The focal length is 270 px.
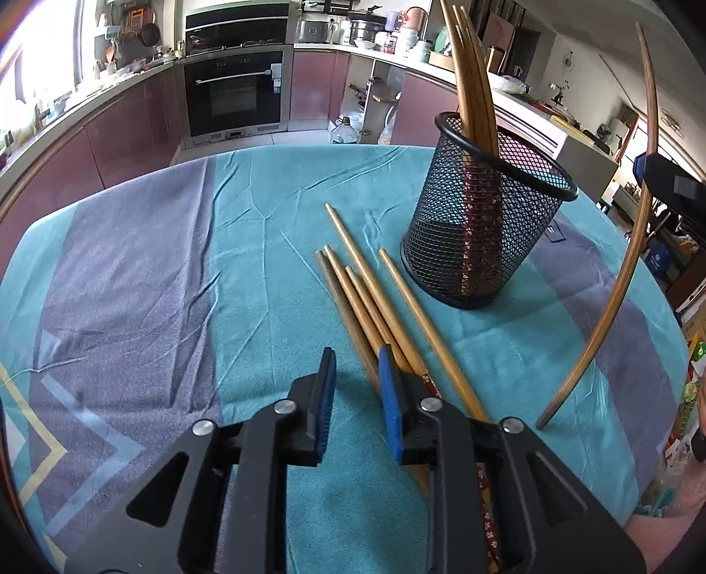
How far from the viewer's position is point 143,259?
14.4 centimetres

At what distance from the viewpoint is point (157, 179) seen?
0.19 metres

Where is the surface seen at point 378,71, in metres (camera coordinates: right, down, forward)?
(0.137, -1.227, 1.201)

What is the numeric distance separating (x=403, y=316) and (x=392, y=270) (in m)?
0.03

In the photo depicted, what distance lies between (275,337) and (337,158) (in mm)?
190

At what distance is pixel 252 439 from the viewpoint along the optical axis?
0.06 m

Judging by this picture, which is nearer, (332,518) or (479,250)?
(332,518)

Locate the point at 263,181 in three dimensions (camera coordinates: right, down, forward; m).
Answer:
(-0.076, -0.087, 0.207)

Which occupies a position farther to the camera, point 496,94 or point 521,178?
point 496,94

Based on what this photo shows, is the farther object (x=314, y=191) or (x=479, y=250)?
(x=314, y=191)

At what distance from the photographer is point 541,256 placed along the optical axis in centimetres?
21.1

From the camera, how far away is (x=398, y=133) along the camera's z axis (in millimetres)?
1189

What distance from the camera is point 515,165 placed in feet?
0.47

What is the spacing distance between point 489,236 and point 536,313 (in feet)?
0.30

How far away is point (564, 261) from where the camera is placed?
0.21m

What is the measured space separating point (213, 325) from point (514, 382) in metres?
0.17

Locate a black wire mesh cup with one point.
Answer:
[486, 212]

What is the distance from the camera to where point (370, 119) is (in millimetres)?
1478
